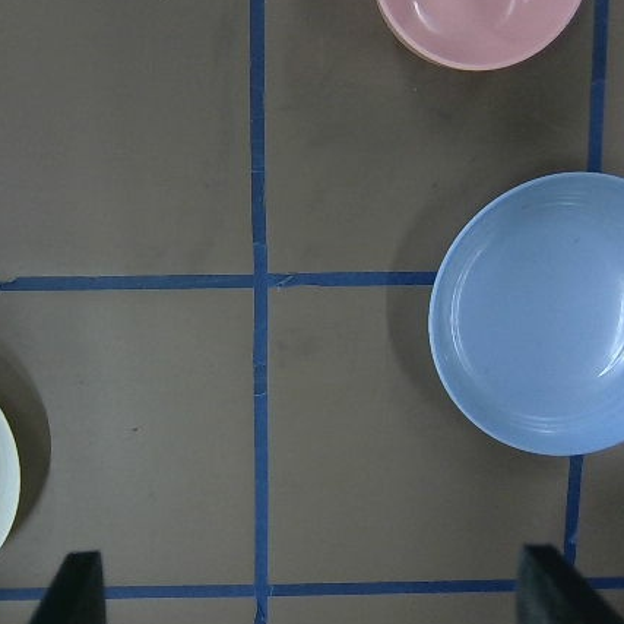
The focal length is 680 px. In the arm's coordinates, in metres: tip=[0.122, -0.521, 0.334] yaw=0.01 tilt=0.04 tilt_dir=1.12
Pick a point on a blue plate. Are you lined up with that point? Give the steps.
Blue plate: pixel (569, 317)
Going straight down, the gripper lands at: (266, 360)
Offset right in the picture ≈ 0.221 m
Offset up in the picture ≈ 0.028 m
Picture right, in the arm's axes = (cos(yaw), sin(yaw)) = (cos(0.01), sin(0.01)) = (1.000, 0.010)
Picture up, in the arm's axes = (-sin(yaw), cos(yaw)) = (-0.010, 1.000)
Move = offset right · picture right + offset up · picture up = 0.221 · (1.000, 0.010) + 0.028 · (-0.010, 1.000) = (0.221, 0.030) m
Goal = tip + move = (0.122, -0.521) + (0.221, 0.030) = (0.343, -0.491) m
Length of the move = √(0.221² + 0.030²) = 0.223 m
Lined up (within 0.02 m)? 0.223 ≥ 0.02, so no
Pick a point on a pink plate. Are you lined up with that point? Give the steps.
Pink plate: pixel (462, 18)
Going straight down, the gripper lands at: (266, 360)
Offset right in the picture ≈ 0.136 m
Offset up in the picture ≈ 0.235 m
Picture right, in the arm's axes = (cos(yaw), sin(yaw)) = (cos(0.01), sin(0.01)) = (1.000, 0.010)
Picture up, in the arm's axes = (-sin(yaw), cos(yaw)) = (-0.010, 1.000)
Move = offset right · picture right + offset up · picture up = 0.136 · (1.000, 0.010) + 0.235 · (-0.010, 1.000) = (0.134, 0.236) m
Goal = tip + move = (0.122, -0.521) + (0.134, 0.236) = (0.256, -0.285) m
Length of the move = √(0.134² + 0.236²) = 0.271 m
Lined up (within 0.02 m)? 0.271 ≥ 0.02, so no
